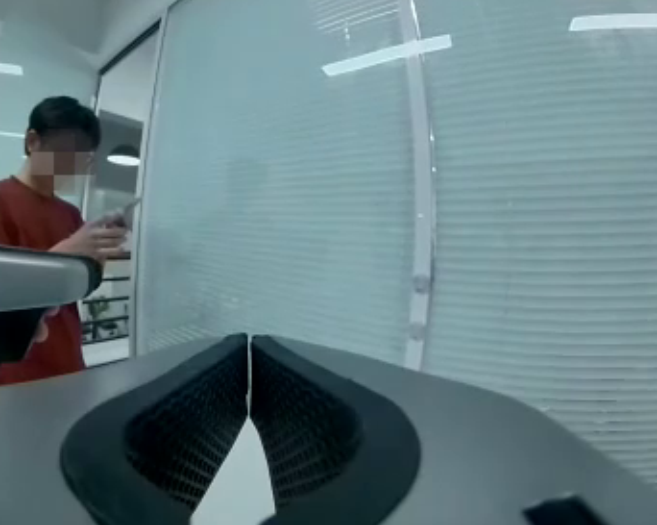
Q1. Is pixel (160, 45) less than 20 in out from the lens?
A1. no

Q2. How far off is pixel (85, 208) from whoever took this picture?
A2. 154.6 cm

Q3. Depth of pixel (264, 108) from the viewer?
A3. 74.7 cm

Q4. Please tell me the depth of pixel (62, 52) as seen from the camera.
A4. 107.9 cm

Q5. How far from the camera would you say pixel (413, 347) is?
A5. 62.4 cm

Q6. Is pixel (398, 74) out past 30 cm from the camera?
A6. yes

